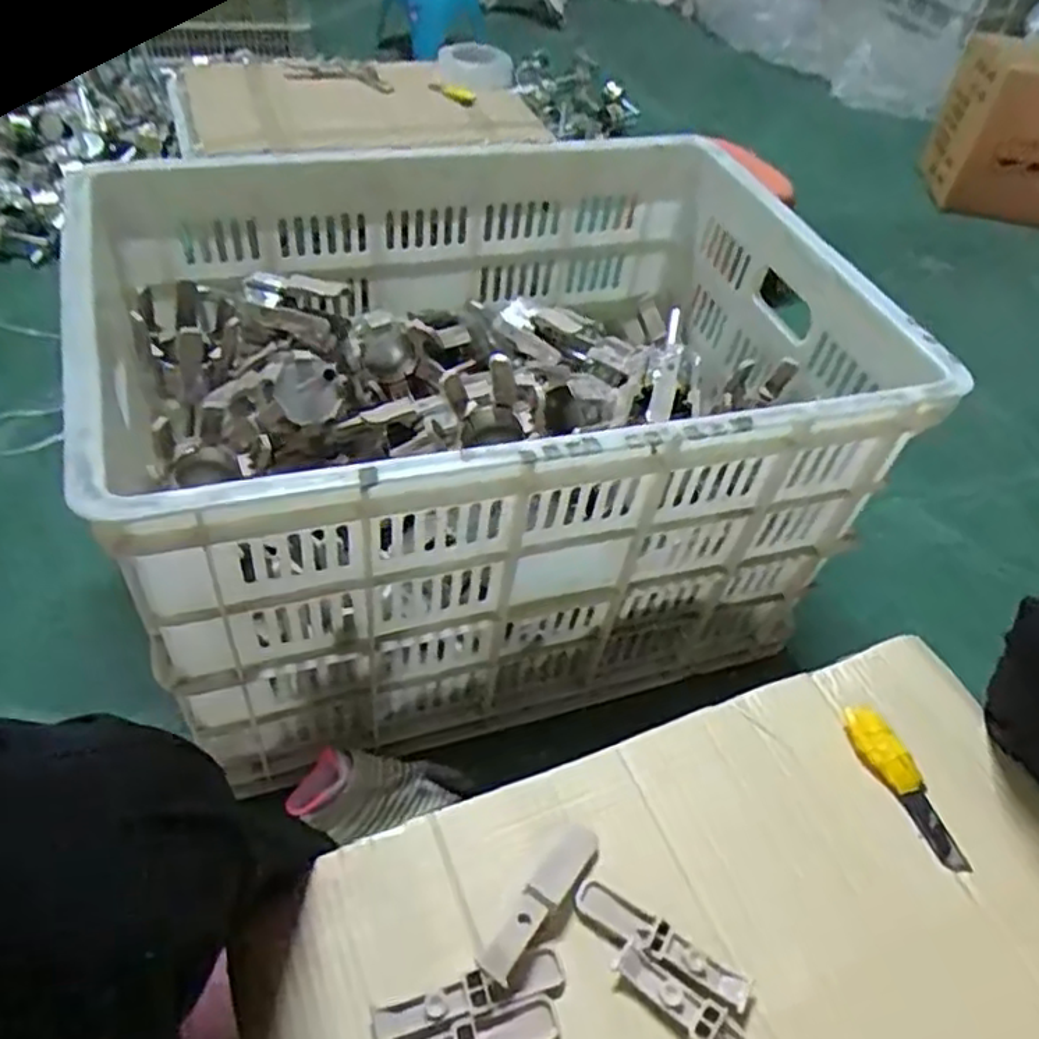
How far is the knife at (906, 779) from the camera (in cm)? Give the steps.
Opposite edges: (845, 707), (971, 871)
True size parallel to the image plane ≈ 13.4 cm
Size in pixels = sqrt((971 - 845)^2 + (871 - 707)^2) = 207 px
Focal length ≈ 800 px
Depth = focal length * true size / size in pixels = 800 * 13.4 / 207 = 51.8 cm
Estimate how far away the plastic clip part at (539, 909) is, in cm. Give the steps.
Opposite edges: (589, 828), (486, 976)
True size parallel to the image plane ≈ 9.9 cm
Size in pixels = sqrt((589 - 486)^2 + (976 - 828)^2) = 180 px
Depth = focal length * true size / size in pixels = 800 * 9.9 / 180 = 44.0 cm
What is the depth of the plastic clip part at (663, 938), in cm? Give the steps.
Opposite edges: (576, 893), (750, 998)
True size parallel to the image plane ≈ 11.1 cm
Size in pixels = sqrt((750 - 576)^2 + (998 - 893)^2) = 203 px
Depth = focal length * true size / size in pixels = 800 * 11.1 / 203 = 43.7 cm
